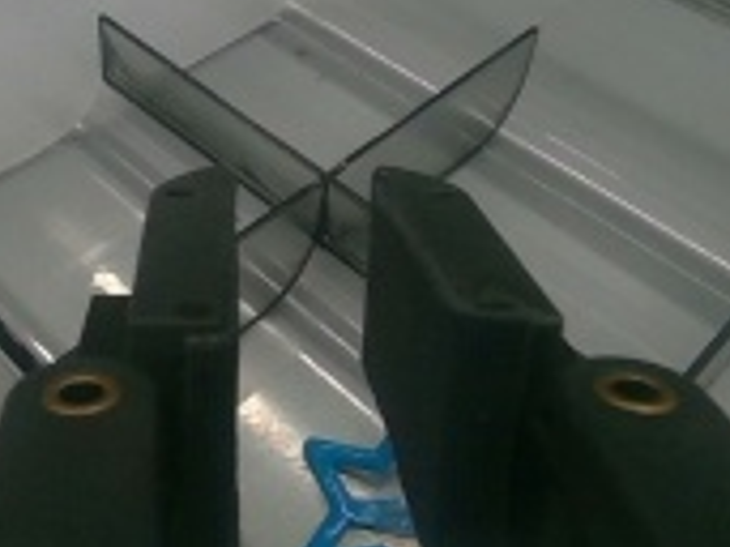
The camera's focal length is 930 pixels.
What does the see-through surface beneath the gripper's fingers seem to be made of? It seems to be made of clear plastic.
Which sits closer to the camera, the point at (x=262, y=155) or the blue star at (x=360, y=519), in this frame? the blue star
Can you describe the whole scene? Two dark gripper fingers reach in from the bottom of the view over a shiny, see-through surface. Beyond their tips, thin translucent panels cross each other, and part of a bright blue item shows between the fingers.
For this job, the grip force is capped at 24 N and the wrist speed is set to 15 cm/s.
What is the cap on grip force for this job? 24 N
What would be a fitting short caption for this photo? Gripper over a clear plastic container
